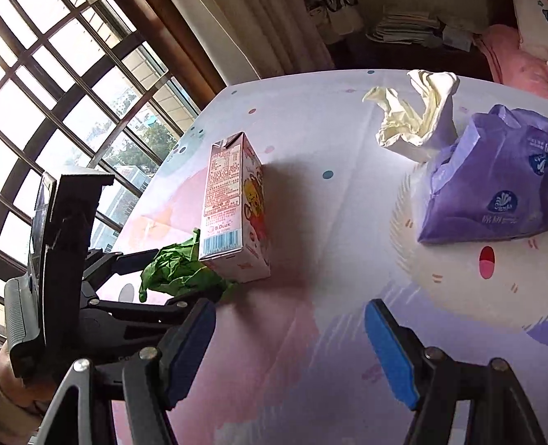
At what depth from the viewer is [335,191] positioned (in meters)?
0.218

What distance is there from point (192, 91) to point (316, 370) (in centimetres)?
81.5

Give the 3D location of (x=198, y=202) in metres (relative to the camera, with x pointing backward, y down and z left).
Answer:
(-0.297, -0.024, 0.092)

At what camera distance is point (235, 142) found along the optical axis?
0.232m

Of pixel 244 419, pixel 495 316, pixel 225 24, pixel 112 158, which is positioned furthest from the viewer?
pixel 112 158

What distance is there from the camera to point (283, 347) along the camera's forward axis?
0.168 metres

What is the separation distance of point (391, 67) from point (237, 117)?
706 mm

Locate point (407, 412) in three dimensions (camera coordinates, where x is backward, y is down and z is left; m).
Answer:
(-0.107, 0.119, -0.082)

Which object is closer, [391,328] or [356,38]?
[391,328]

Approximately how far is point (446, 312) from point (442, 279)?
0.024m

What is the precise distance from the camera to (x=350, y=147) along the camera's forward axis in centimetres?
23.7

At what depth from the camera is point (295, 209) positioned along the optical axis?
22.7cm

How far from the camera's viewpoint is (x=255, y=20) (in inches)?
20.25

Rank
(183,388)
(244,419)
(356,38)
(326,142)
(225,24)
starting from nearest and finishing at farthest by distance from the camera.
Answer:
(183,388)
(244,419)
(326,142)
(225,24)
(356,38)

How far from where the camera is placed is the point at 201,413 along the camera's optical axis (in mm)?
162

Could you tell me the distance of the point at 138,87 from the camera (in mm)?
568

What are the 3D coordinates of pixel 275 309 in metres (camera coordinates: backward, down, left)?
(-0.186, 0.067, -0.001)

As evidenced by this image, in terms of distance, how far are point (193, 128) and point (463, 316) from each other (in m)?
0.468

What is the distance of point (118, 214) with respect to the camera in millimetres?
621

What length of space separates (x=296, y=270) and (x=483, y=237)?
0.486 ft

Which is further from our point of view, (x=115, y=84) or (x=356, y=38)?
(x=356, y=38)

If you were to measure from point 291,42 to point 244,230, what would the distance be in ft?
2.452

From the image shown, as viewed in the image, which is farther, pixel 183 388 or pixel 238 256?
pixel 238 256
